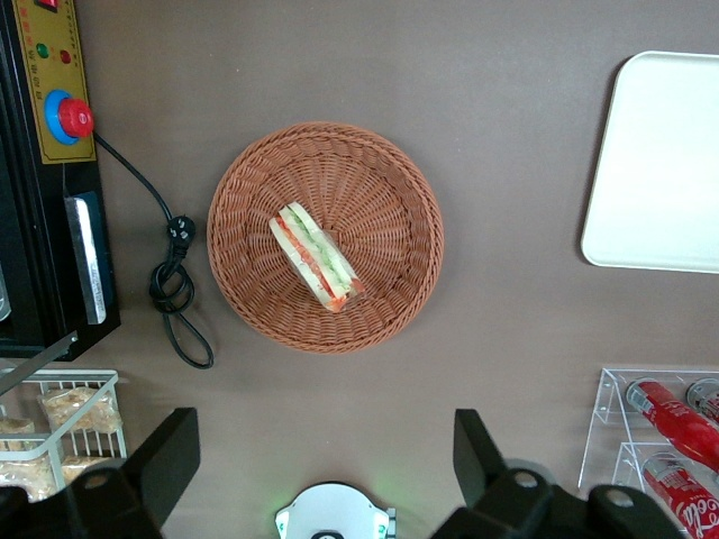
> depth of point (187,311)
62.7 centimetres.
> Give a pixel on any tray, and its distance along the optical axis in cm. Don't guess: give "can't see it" if it isn't shown.
(662,167), 55.6 centimetres
> Is a sandwich visible?
Yes.
> I need the actual distance from point (256,434) to point (569,359), not the on-screen one.
49.2 centimetres.
